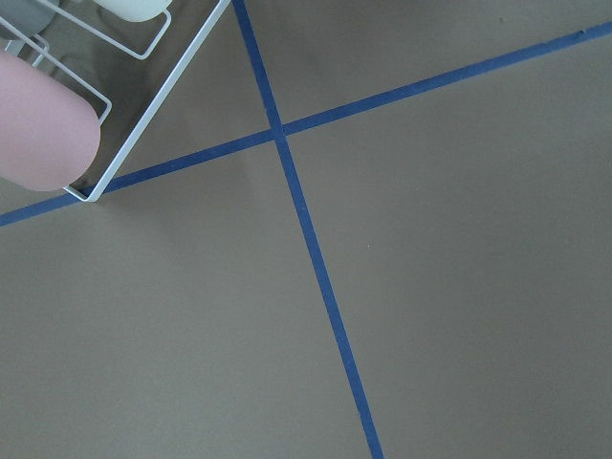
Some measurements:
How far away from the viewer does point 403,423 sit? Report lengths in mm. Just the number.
385
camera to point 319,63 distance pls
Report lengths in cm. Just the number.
37.8
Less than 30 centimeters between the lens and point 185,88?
nope
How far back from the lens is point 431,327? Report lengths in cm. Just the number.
38.1
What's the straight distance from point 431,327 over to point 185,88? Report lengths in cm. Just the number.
29.5
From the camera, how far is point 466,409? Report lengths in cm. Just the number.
38.2
